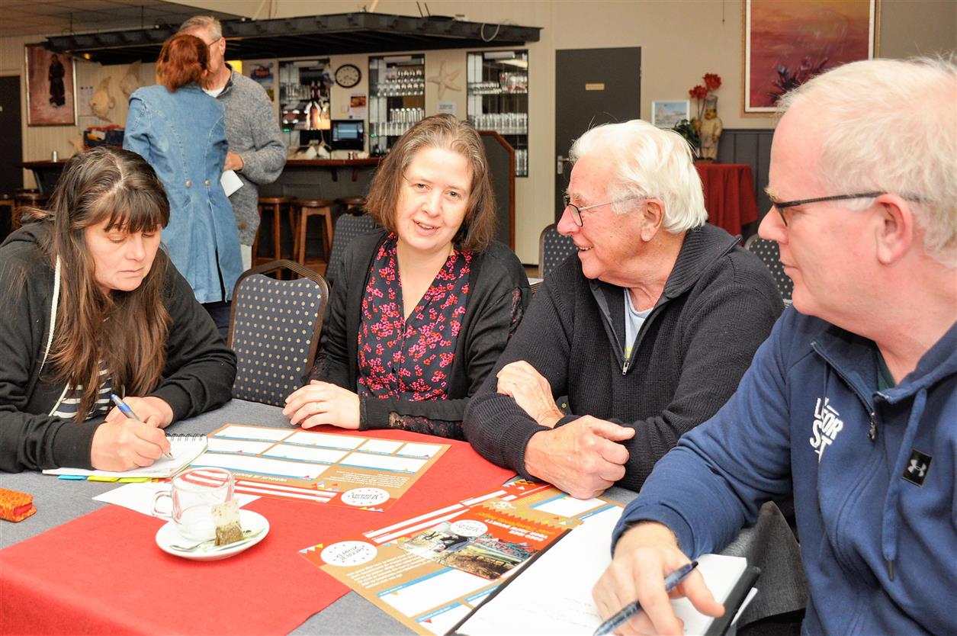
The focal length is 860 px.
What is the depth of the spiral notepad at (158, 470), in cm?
169.9
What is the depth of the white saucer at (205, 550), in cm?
130.1
